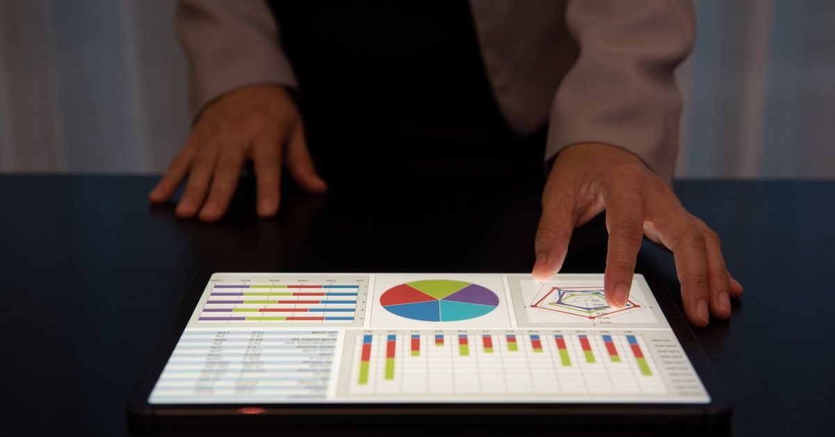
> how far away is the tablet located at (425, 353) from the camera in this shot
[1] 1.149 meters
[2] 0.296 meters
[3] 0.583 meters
[3] 0.583 meters
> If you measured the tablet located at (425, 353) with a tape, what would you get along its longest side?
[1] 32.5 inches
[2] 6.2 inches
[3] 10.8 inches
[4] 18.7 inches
[3] 10.8 inches
